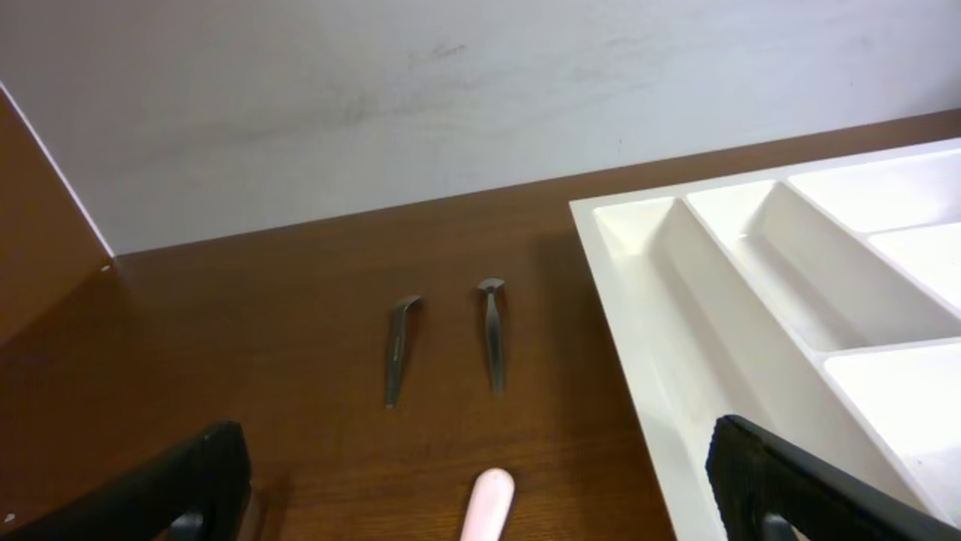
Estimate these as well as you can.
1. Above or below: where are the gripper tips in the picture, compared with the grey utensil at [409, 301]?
below
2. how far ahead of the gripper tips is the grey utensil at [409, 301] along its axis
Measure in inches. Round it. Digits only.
12
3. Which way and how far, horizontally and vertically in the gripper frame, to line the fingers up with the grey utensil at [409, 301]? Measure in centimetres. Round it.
6 left, then 14 down
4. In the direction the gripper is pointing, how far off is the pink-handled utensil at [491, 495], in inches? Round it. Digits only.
4
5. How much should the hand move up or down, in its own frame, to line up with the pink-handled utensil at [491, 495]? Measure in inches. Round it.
6 down
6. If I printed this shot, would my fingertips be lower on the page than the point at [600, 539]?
no
